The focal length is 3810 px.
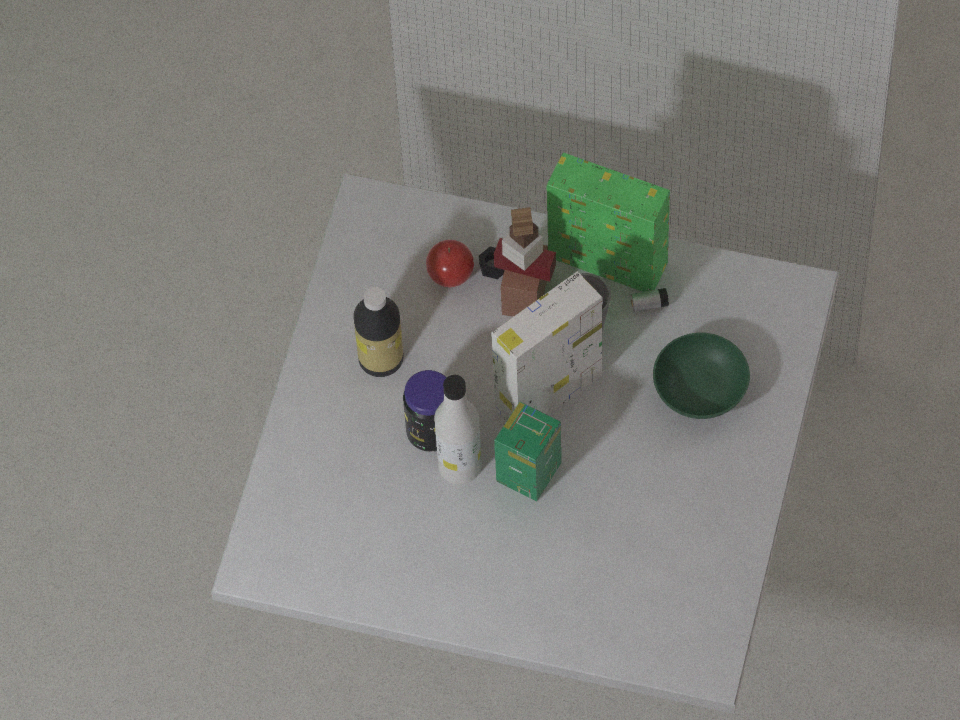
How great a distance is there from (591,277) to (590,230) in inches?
2.58

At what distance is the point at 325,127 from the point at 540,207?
582mm

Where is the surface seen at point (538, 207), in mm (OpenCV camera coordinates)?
(93, -242, 6032)

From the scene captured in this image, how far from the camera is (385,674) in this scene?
19.559 ft

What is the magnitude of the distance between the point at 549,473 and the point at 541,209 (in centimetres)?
90.1

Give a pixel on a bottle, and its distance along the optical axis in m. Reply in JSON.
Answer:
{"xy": [378, 334], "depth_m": 5.230}

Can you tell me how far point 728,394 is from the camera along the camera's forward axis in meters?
5.297

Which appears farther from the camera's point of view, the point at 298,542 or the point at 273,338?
the point at 273,338

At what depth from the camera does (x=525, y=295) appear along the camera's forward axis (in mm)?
5316

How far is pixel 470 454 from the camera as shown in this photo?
204.00 inches

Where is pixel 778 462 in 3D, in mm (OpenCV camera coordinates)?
(412, 141, 5251)

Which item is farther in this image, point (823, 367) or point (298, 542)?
point (823, 367)

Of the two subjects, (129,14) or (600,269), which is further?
(129,14)

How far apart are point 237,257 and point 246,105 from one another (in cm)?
30.2

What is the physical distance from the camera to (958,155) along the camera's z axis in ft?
20.997

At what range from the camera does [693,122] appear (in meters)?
5.705

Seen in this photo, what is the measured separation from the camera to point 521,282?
17.425 ft

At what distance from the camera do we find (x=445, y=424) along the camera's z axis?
5.118 metres
